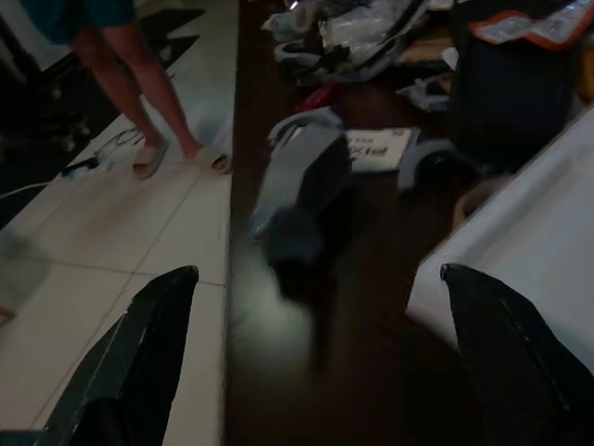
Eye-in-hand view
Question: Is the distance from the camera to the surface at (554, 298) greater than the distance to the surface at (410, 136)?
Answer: No.

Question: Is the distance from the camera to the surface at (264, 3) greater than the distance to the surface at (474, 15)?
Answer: Yes.

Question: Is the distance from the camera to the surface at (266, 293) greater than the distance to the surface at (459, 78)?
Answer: No.

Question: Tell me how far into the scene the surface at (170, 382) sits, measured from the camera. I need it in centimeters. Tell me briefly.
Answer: Somewhere near 8.6 cm.

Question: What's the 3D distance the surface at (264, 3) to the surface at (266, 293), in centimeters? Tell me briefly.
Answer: Around 62.0 cm, point to point.

